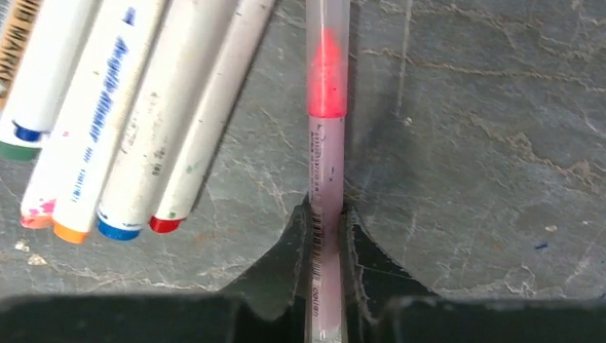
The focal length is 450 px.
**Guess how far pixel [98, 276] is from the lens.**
The camera is 16.9 centimetres from pixel [98, 276].

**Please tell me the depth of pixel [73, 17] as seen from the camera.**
I'd estimate 12.5 centimetres.

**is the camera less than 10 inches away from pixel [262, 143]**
yes

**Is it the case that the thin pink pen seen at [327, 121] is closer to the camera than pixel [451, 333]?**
no

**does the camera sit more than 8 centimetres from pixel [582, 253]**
yes

